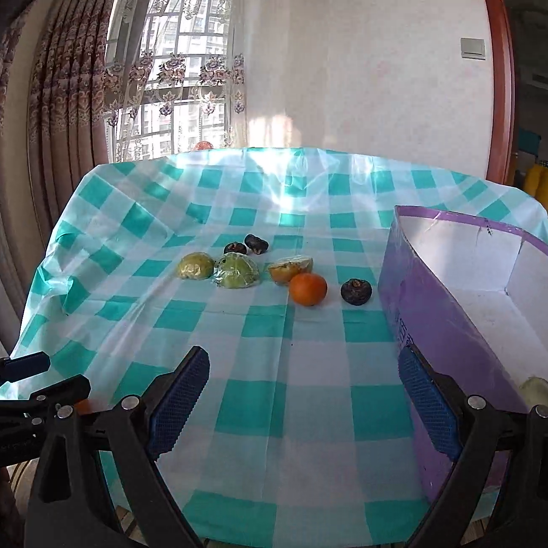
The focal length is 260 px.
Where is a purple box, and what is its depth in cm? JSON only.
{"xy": [489, 303], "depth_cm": 32.6}
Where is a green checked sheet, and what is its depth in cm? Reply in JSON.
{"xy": [294, 446], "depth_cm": 16.9}
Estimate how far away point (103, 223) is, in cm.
37.0
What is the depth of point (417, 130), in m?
0.78
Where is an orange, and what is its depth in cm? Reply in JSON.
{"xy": [306, 288], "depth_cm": 30.1}
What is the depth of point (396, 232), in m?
0.25
